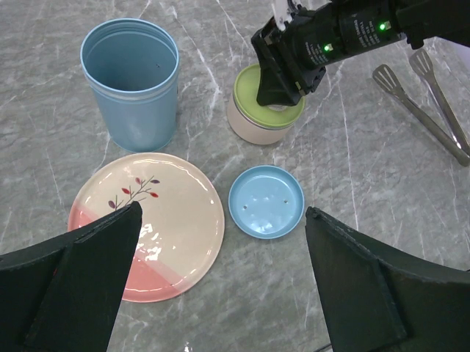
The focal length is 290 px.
- The pink-and-cream plate near (x=158, y=243) sits on which side of the fingers, left or right?
- left
- Relative to where the hand is now, is the green-lidded lunch box near (x=257, y=121) left or right?
- right
- From the fingertips, how far forward (along the gripper axis) is the pink-and-cream plate near (x=158, y=243) in cm?
- approx. 10.1 centimetres
